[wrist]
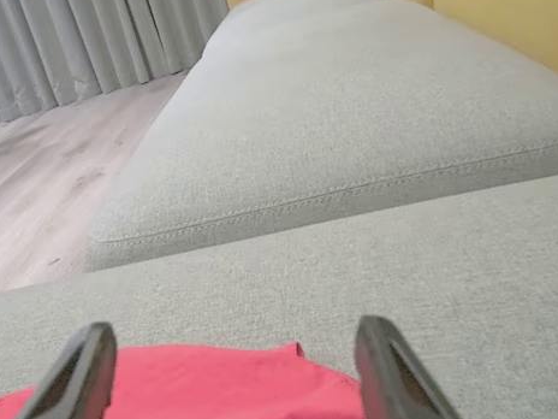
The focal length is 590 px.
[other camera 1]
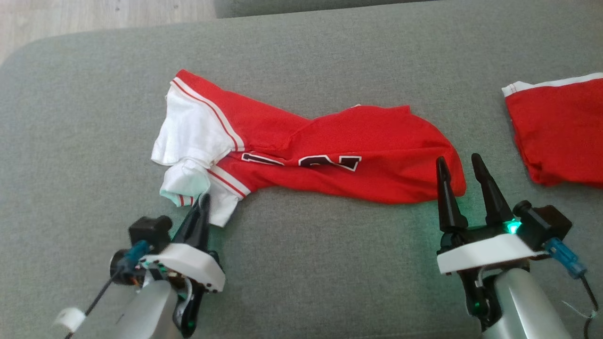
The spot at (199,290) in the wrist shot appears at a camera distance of 33.9cm.
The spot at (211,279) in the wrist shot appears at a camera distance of 35.0cm.
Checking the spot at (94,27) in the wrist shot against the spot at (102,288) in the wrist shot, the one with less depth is the spot at (102,288) in the wrist shot.
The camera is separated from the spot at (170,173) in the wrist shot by 64.1cm.
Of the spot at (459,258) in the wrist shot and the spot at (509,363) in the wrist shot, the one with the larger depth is the spot at (459,258) in the wrist shot.
